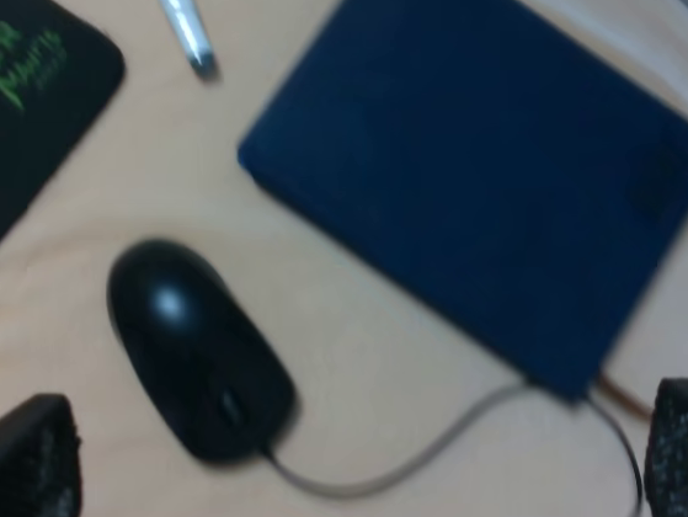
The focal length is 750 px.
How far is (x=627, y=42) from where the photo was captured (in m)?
0.41

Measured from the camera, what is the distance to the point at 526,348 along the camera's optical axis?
1.231 feet

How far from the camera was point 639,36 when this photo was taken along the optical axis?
1.367 ft

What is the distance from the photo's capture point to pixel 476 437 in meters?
0.38

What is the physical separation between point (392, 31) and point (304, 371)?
0.18 metres

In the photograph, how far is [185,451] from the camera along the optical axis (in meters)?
0.36

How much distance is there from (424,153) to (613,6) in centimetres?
14.3

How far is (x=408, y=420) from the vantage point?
37.6 cm

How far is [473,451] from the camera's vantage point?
0.38 meters

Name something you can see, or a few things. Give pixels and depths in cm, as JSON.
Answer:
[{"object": "mouse", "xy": [201, 345], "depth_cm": 33.8}]

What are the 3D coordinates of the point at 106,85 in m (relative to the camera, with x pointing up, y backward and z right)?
(0.088, -0.384, -0.121)

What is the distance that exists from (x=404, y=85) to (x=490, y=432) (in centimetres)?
18.2

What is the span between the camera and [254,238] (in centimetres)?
38.2

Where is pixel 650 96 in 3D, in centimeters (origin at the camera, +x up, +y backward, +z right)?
(8.5, -39.5, 16.1)

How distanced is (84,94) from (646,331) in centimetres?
31.5
